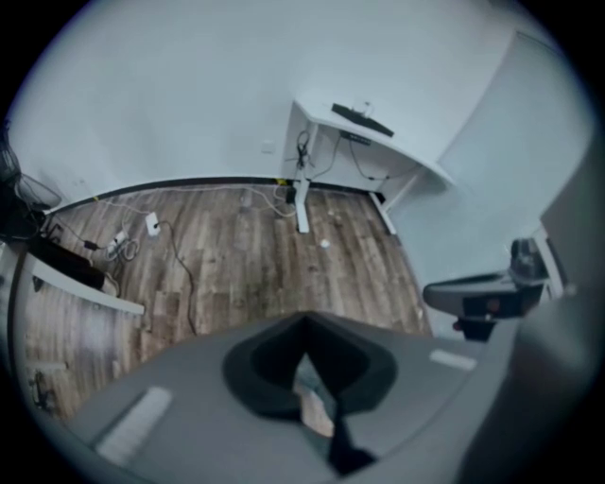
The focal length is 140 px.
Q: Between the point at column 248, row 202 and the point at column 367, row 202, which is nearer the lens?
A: point at column 248, row 202
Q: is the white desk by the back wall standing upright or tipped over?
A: it's standing upright on its legs.
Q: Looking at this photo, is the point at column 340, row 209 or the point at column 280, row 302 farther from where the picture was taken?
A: point at column 340, row 209
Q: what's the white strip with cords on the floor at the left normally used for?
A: it looks like a power strip, which is used to plug in several devices at once.
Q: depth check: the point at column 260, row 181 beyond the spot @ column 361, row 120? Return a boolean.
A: true
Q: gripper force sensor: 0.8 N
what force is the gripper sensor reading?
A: 0.8 N
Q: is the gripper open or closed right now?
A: partly open, with a gap between the jaws
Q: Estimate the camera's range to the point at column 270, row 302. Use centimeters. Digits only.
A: 77.0
